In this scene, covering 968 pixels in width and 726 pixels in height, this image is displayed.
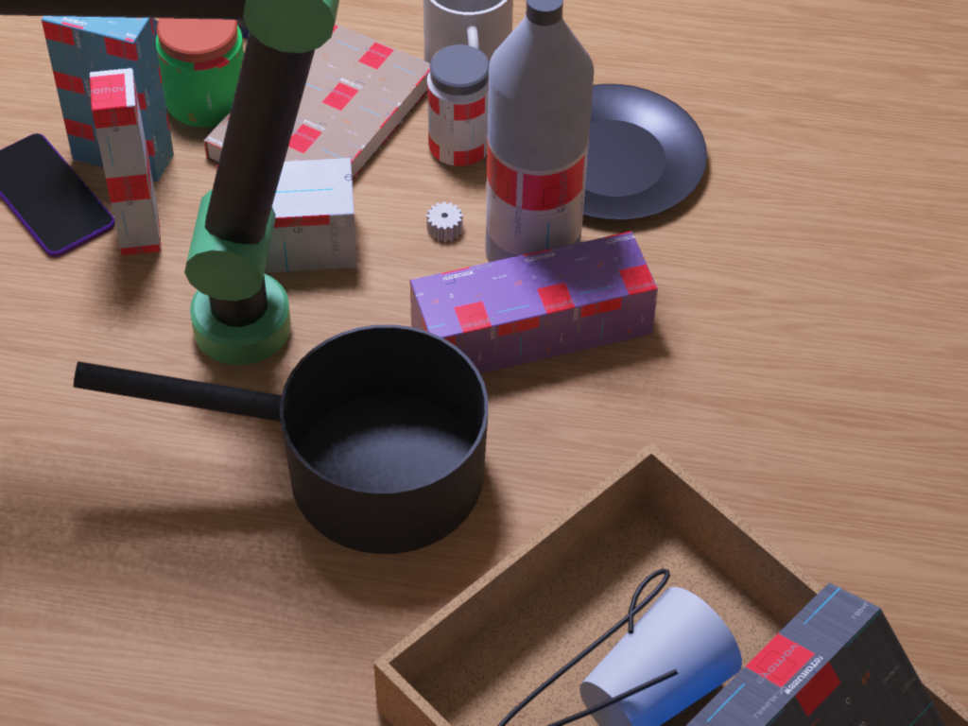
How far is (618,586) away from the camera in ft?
5.303

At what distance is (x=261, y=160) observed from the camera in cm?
156.0

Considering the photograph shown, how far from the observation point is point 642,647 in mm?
1497

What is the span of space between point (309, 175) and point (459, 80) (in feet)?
0.539

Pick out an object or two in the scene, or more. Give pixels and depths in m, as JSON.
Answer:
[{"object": "box", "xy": [126, 161], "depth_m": 1.729}, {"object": "phone", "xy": [50, 197], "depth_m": 1.859}]

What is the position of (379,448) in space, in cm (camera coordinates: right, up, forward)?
(-9.0, -7.3, 169.5)

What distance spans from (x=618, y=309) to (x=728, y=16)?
0.448 meters

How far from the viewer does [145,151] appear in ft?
5.736

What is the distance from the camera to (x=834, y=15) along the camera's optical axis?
6.670ft

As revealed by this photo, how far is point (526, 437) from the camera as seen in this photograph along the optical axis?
1709 millimetres

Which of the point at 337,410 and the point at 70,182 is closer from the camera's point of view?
the point at 337,410

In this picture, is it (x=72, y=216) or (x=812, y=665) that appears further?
(x=72, y=216)

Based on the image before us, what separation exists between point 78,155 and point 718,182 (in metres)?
0.612

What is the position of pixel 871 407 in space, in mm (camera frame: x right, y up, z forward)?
(339, -39, 1732)

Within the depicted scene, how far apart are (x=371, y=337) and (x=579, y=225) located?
0.783 ft

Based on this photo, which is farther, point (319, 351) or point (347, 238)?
point (347, 238)

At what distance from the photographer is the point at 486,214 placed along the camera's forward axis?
70.52 inches

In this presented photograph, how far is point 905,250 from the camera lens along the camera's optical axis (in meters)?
1.843
